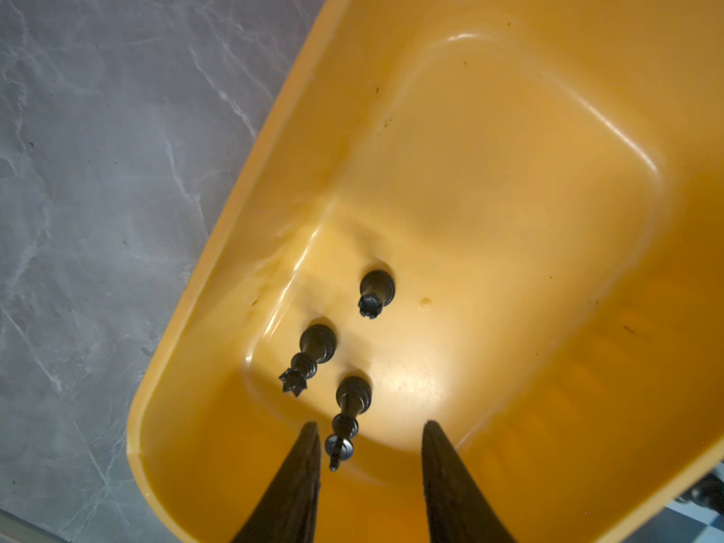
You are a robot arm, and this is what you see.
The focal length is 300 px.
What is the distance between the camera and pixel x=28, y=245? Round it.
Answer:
19 cm
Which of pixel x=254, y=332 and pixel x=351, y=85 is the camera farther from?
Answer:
pixel x=254, y=332
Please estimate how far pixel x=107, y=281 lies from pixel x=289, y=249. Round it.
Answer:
12 cm
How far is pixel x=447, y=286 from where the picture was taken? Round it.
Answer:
15 cm
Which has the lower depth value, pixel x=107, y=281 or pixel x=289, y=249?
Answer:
pixel x=289, y=249
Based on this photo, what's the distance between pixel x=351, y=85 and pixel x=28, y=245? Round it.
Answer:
22 cm
